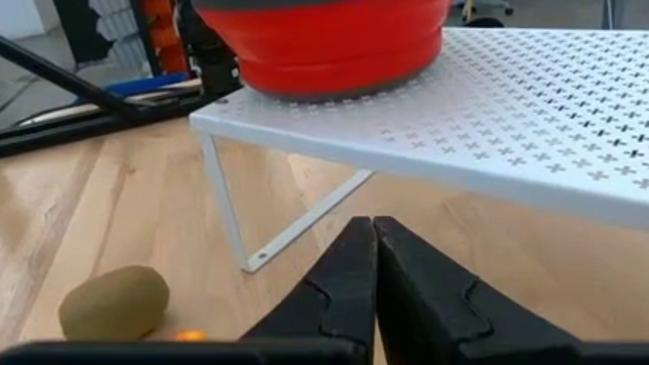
distance camera pixel (0, 80)
Answer:
Roughly 167.4 inches
what depth is pixel (560, 115) at
Answer:
Roughly 9.7 inches
Compute the depth of pixel (414, 204) in camera coordinates.
Answer:
Roughly 17.6 inches
What is the depth value of pixel (522, 257)?
Answer:
Roughly 14.4 inches
what depth is pixel (33, 282) at
Answer:
Roughly 17.1 inches
